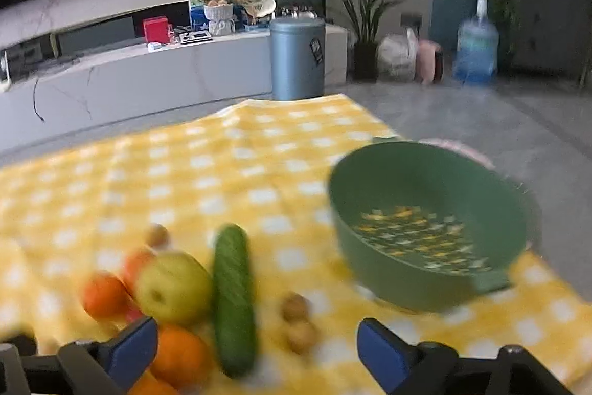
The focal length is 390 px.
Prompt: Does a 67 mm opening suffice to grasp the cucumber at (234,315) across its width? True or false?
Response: true

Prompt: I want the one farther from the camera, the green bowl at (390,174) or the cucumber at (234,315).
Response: the green bowl

